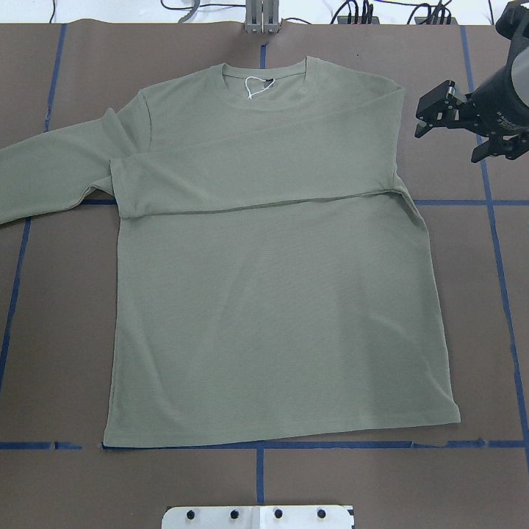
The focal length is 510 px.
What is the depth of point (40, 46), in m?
1.020
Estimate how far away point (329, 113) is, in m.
0.964
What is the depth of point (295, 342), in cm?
81.2
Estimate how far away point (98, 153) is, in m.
0.922
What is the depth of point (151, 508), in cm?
72.4
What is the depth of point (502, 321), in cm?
82.6
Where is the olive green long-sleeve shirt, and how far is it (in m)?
(271, 281), 0.850 m
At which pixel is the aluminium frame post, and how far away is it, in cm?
(261, 16), 99.2 cm
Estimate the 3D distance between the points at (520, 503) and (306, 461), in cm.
30.9
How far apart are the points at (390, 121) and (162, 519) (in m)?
0.752
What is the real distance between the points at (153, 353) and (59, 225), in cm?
28.4
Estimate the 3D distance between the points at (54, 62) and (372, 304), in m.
0.761
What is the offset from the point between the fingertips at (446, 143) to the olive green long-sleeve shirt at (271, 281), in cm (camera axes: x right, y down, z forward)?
-24.6, 19.8, 13.0
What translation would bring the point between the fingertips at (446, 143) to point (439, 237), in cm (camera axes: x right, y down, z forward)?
4.3, 12.4, 16.2
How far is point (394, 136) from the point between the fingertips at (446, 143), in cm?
22.4
